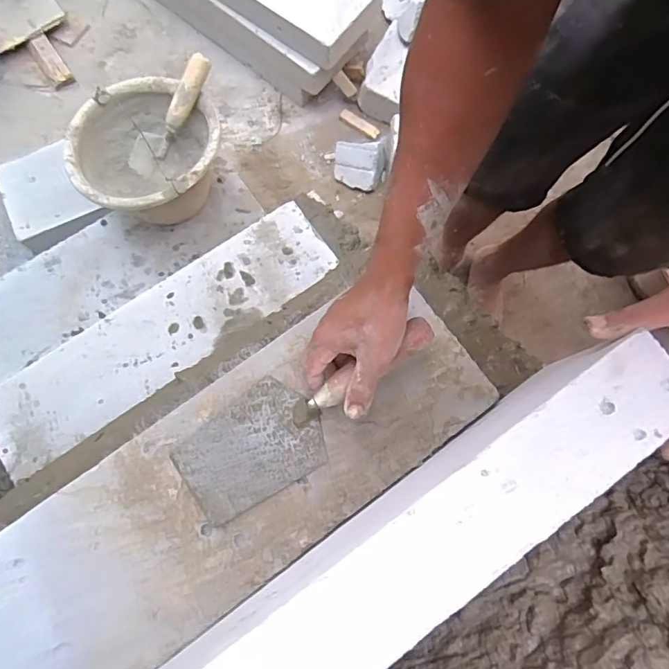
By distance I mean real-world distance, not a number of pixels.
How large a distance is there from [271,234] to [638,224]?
1.807 ft

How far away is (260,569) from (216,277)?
48.8 cm

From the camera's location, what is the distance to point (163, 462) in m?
0.546

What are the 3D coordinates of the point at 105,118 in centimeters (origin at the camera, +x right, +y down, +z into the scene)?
(-41.9, -39.6, 91.8)

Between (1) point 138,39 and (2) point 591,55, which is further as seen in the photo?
(1) point 138,39

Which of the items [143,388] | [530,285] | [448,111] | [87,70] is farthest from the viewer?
[87,70]

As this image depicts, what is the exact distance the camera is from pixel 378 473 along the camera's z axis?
546mm

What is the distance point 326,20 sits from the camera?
1.084 meters

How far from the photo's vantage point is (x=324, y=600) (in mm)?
372

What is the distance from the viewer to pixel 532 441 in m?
0.390

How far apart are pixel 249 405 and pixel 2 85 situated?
4.393ft

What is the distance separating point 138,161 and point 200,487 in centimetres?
68.6

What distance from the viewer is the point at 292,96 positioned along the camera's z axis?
1.276 m

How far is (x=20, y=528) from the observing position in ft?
1.749

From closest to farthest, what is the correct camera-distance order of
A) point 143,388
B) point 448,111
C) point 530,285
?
1. point 448,111
2. point 143,388
3. point 530,285

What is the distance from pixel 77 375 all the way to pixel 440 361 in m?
0.587

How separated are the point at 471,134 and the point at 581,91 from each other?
0.908 ft

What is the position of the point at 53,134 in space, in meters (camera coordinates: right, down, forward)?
(-0.723, -0.517, 1.293)

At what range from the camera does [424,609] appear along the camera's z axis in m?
0.370

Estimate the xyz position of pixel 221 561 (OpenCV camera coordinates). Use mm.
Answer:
(-115, 231, 525)

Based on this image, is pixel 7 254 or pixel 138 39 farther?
pixel 138 39

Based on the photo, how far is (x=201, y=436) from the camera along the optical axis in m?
0.544
